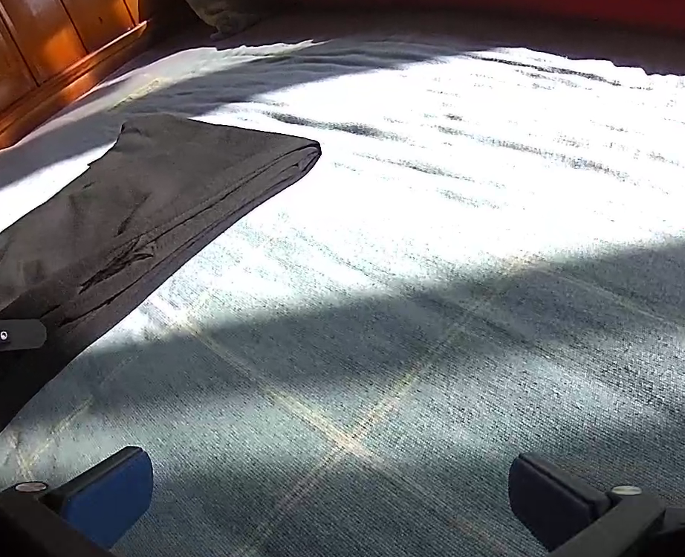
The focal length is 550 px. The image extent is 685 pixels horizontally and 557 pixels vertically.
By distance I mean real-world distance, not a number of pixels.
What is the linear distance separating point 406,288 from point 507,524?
0.507 ft

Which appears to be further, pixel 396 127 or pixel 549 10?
pixel 549 10

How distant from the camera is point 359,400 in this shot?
0.887 feet

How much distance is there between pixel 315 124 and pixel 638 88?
12.37 inches

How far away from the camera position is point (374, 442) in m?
0.250

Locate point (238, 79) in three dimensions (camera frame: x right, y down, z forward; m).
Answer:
(-0.136, -0.265, 0.696)

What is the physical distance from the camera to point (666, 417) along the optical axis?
0.215m

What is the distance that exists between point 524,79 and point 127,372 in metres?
0.440

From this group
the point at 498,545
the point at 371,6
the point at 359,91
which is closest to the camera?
the point at 498,545

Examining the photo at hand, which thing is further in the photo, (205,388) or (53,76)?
(53,76)

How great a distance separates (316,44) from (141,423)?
61.4 centimetres

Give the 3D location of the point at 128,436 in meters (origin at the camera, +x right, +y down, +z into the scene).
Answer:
(-0.121, 0.087, 0.288)

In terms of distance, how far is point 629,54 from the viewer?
1.655 ft

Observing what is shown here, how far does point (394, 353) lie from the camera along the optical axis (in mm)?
288

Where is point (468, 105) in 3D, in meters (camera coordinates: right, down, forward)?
(0.115, -0.160, 0.482)

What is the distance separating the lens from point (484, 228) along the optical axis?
34.6 centimetres

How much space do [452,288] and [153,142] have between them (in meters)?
0.387

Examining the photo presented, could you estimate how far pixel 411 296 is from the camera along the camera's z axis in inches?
12.49

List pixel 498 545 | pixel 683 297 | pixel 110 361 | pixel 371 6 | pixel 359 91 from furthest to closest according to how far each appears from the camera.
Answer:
pixel 371 6
pixel 359 91
pixel 110 361
pixel 683 297
pixel 498 545

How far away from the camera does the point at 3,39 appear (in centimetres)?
83.5

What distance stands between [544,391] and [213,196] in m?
0.264

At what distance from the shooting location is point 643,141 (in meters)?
0.381

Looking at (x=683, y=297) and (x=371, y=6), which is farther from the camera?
(x=371, y=6)
